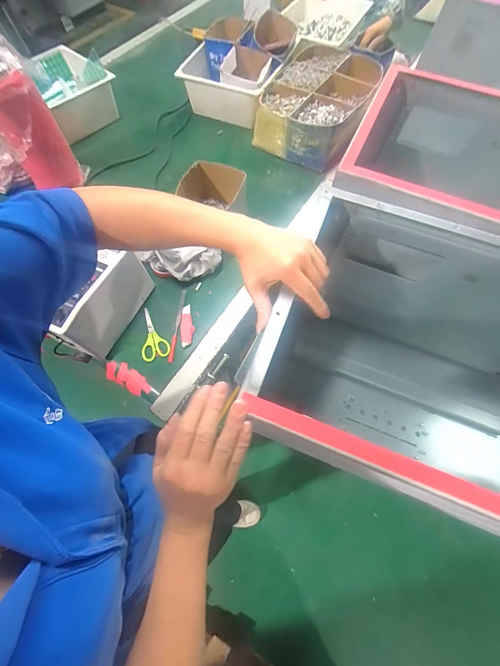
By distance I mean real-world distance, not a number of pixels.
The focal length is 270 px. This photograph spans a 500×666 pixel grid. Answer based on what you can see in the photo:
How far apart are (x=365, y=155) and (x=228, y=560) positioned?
1430 millimetres

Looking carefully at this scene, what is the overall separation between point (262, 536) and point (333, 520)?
30.1 centimetres

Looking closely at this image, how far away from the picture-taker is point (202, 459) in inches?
9.36

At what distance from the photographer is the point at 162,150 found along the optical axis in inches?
31.66

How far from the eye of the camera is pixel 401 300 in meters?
0.489

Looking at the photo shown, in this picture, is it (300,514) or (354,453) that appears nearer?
(354,453)

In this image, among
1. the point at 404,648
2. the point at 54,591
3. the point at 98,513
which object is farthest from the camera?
the point at 404,648

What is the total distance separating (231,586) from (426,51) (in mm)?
1782

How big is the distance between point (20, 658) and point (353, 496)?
1256 millimetres

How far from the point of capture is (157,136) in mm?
763

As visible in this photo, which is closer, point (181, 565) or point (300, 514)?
point (181, 565)

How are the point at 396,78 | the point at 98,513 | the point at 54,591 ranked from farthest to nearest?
1. the point at 396,78
2. the point at 98,513
3. the point at 54,591

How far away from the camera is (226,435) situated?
0.775 ft

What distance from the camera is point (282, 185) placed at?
0.851 metres

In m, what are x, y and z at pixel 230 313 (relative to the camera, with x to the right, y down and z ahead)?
(-0.045, -0.046, 0.614)

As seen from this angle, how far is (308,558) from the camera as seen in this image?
108.4cm

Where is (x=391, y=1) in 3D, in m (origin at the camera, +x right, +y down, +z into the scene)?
(0.452, -1.066, 0.840)

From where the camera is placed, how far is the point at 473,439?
0.564 m

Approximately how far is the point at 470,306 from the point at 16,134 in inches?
38.52

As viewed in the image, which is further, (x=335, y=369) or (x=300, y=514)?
(x=300, y=514)

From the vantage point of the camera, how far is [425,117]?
0.512 metres

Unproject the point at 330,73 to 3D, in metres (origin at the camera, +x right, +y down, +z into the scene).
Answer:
(0.243, -0.793, 0.802)

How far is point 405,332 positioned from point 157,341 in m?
0.531
